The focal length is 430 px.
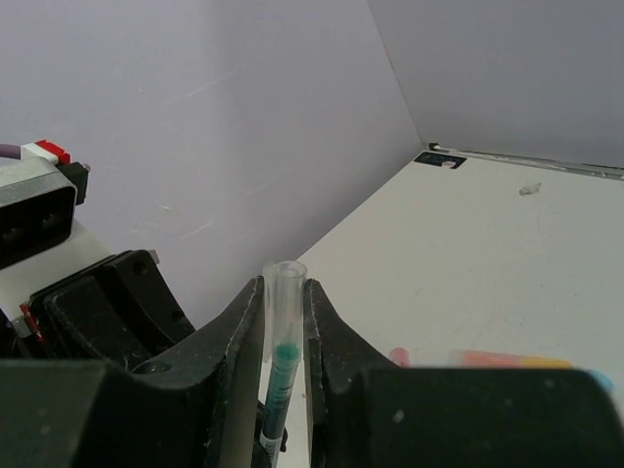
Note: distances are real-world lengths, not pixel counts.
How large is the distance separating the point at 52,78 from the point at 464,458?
0.679 metres

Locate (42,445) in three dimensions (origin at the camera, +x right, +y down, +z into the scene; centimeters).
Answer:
(-1.9, 1.5, 3.0)

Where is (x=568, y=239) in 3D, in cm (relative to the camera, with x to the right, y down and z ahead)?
(31.8, 0.7, 53.1)

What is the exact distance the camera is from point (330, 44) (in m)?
0.745

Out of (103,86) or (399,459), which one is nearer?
(399,459)

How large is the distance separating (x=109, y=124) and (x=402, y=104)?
1.773 feet

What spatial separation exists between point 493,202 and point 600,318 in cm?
25.1

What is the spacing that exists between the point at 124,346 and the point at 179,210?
526mm

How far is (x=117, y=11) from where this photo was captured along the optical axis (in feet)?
1.903

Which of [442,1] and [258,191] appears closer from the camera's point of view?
[442,1]

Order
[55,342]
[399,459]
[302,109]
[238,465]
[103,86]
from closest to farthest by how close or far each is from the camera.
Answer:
[399,459] < [238,465] < [55,342] < [103,86] < [302,109]

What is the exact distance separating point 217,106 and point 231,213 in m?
0.179

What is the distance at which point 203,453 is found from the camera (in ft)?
0.194

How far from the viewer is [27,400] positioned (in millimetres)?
32

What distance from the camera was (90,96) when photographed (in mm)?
590

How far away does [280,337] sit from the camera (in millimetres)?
146

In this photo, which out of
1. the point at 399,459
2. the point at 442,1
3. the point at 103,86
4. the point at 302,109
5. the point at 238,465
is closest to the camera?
the point at 399,459

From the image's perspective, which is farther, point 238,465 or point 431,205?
point 431,205

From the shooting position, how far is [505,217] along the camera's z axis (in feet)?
2.012

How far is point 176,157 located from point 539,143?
57.6 cm

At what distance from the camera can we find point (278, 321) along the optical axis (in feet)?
0.477

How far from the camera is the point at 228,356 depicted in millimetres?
82

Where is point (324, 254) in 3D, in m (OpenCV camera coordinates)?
(0.021, 0.036, 0.748)
